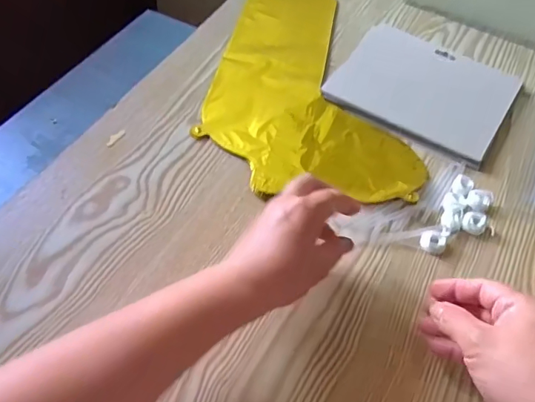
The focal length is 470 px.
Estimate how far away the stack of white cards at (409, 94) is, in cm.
55.8
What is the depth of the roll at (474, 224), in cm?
45.7
